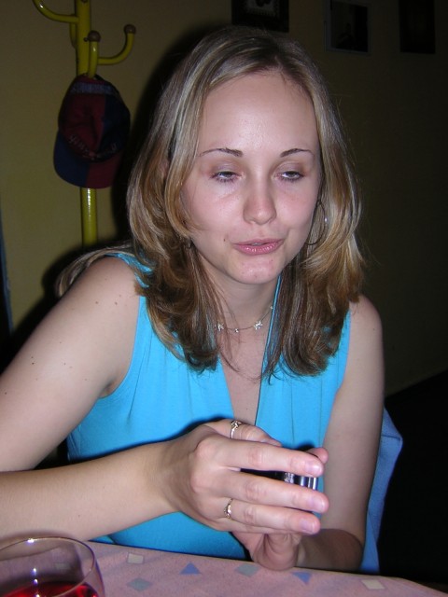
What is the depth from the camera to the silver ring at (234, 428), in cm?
54.0
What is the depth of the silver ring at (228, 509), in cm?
51.5
